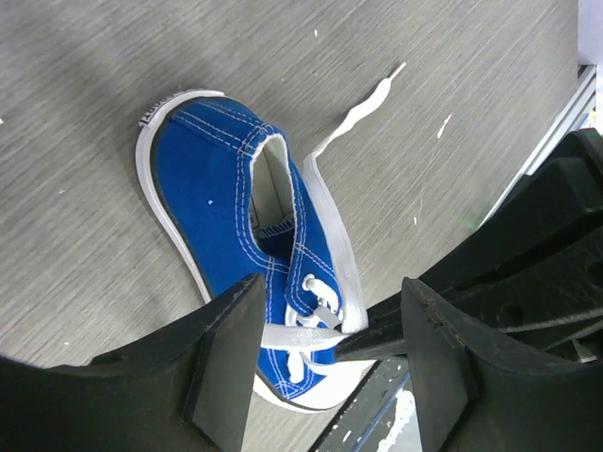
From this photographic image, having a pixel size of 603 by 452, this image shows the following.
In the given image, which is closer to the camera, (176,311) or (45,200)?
(45,200)

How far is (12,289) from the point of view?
193 mm

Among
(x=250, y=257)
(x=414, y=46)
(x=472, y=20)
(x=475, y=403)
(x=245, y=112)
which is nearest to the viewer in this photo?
(x=475, y=403)

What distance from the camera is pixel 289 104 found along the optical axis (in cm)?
25.3

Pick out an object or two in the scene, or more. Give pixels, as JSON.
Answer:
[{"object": "stretched lace", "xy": [302, 336]}]

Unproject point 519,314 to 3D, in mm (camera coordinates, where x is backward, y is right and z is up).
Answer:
(-135, 76, -31)

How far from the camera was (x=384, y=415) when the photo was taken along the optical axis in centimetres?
44.2

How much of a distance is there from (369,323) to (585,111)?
0.596m

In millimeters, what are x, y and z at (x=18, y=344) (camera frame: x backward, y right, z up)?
(-202, -132, -55)

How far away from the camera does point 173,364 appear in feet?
0.214

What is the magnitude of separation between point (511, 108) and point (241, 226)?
0.375 metres

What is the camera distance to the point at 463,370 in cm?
6.6

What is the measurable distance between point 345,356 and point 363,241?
0.552 feet

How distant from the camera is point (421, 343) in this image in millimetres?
99

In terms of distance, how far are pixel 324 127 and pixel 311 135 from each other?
0.012 metres

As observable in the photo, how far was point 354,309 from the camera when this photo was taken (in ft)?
0.567

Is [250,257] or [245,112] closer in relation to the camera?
[245,112]

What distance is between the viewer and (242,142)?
155 mm
